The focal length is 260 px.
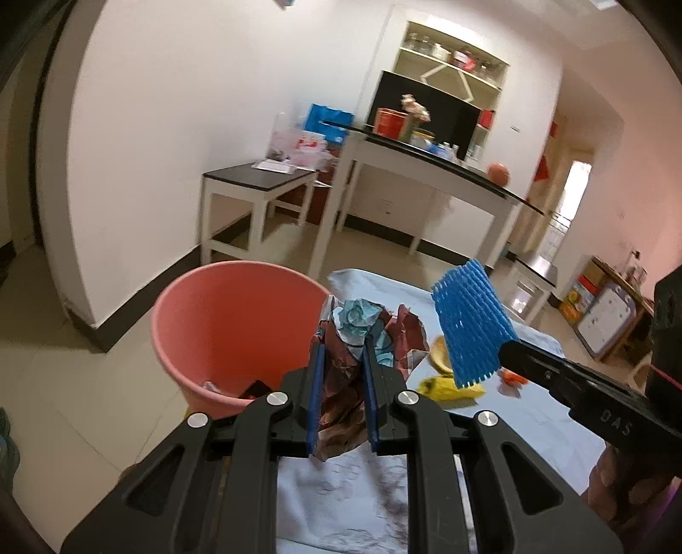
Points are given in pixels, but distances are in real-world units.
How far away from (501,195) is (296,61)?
1.41 m

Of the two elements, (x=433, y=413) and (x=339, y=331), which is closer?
(x=433, y=413)

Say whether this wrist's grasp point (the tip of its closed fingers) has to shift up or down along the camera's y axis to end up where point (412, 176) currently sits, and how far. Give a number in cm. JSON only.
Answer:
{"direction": "up", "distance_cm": 38.4}

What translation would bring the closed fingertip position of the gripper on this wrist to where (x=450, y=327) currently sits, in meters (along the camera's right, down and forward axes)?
(0.082, 0.000, 0.053)

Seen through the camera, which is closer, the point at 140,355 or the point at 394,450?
the point at 394,450

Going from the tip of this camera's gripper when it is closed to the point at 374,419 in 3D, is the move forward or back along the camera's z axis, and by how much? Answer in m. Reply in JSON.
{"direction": "back", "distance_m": 0.059}

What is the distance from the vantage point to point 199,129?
76.1 cm

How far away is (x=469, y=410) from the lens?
0.28 metres

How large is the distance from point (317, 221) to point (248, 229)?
572 mm

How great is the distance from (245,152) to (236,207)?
325mm

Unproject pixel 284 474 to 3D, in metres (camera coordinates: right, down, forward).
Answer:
(-0.053, 0.177, 0.187)

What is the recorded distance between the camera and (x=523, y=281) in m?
2.11

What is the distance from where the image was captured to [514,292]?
6.542 ft

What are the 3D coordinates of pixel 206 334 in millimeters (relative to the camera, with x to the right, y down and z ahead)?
(-197, 78, 340)

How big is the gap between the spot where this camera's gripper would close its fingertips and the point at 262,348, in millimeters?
301

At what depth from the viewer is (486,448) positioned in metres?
0.05

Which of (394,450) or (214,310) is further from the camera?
(214,310)

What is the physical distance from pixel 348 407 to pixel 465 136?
187.5 centimetres

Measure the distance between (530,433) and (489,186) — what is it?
77.4 cm

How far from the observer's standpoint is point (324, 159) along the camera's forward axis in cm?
156.2

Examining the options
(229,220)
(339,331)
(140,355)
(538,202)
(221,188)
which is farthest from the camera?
(538,202)

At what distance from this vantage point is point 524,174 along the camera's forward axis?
1691 mm

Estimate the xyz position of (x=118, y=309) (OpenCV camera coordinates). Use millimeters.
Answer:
(-741, 96, 629)

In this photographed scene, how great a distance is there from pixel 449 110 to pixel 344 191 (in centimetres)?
98.0

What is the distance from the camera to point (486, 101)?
1538 millimetres

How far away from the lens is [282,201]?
1.91 m

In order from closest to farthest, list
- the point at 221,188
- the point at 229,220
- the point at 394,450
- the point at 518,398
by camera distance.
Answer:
the point at 394,450
the point at 518,398
the point at 221,188
the point at 229,220
